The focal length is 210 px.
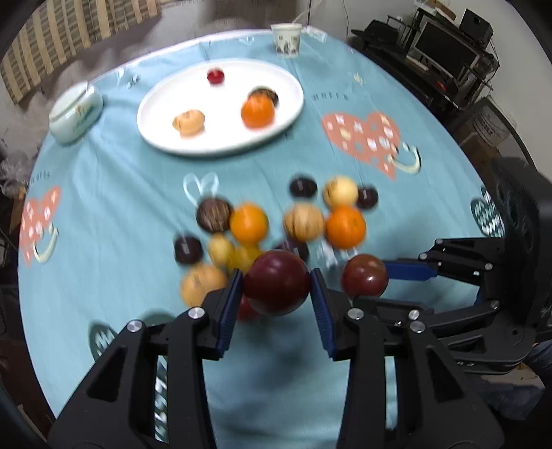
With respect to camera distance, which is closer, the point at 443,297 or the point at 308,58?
the point at 443,297

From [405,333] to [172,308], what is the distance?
195 millimetres

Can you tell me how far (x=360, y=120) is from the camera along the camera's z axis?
30.5 centimetres

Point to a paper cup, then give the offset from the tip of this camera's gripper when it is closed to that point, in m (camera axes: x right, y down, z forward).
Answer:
[286, 39], offset (0.023, -0.433, 0.216)

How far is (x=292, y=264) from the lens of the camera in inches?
4.30

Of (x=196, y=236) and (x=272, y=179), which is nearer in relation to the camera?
(x=196, y=236)

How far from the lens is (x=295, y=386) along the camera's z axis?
0.154 meters

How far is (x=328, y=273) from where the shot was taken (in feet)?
0.676

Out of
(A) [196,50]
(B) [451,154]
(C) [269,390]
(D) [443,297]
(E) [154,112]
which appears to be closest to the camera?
(C) [269,390]

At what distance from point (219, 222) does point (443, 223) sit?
30.7 centimetres

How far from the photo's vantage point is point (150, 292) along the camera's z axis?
180mm

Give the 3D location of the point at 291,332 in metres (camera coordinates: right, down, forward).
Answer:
(0.015, 0.106, 0.178)

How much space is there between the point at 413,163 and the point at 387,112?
12.0 cm

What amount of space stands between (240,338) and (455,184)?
1.355ft

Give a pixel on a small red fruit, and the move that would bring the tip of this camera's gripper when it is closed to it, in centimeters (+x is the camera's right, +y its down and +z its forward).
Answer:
(216, 76), offset (-10.4, -28.5, 16.9)

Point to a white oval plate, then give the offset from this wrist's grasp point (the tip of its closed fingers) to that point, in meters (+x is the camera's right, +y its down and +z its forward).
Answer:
[159, 103], offset (-0.193, -0.226, 0.144)

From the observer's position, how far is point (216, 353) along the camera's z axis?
0.210ft

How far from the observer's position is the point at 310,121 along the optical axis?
11.50 inches

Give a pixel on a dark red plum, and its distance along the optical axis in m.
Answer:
(276, 282), 0.104 m

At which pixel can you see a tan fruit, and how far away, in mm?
[189, 122], 236 mm

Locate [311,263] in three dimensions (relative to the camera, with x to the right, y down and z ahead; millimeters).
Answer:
(35, 45, 209)

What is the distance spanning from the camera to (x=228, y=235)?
0.210 meters

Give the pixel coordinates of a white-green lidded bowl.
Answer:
(76, 112)
